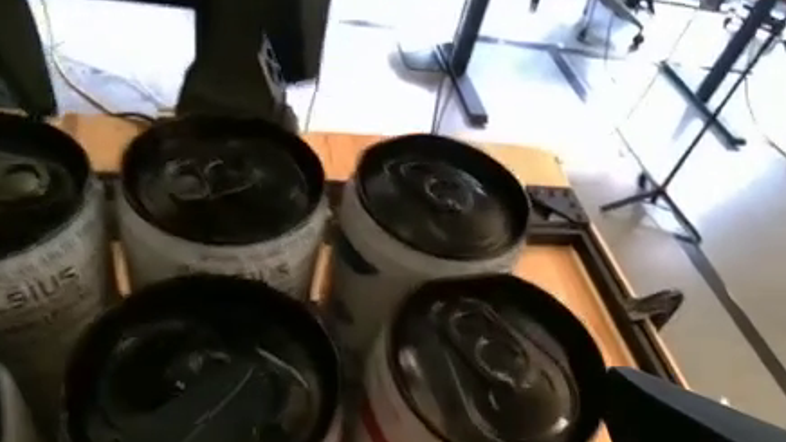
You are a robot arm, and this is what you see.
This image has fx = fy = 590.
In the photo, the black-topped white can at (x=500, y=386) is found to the right of the gripper.
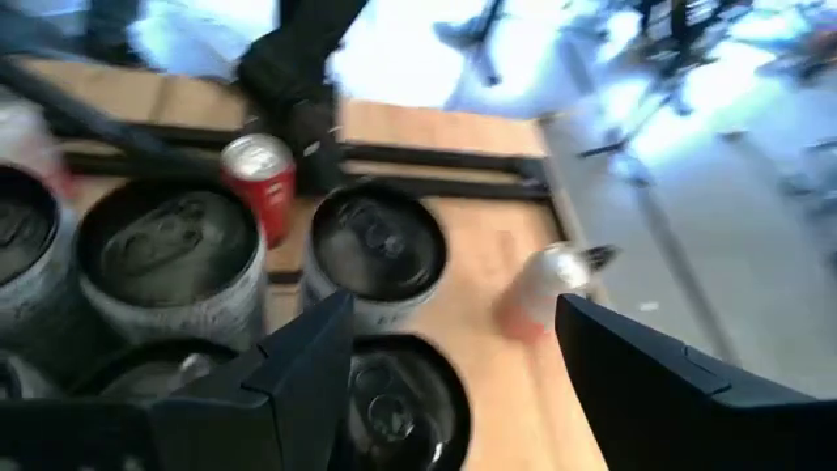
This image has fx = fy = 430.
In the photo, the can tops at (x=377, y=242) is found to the left of the gripper.
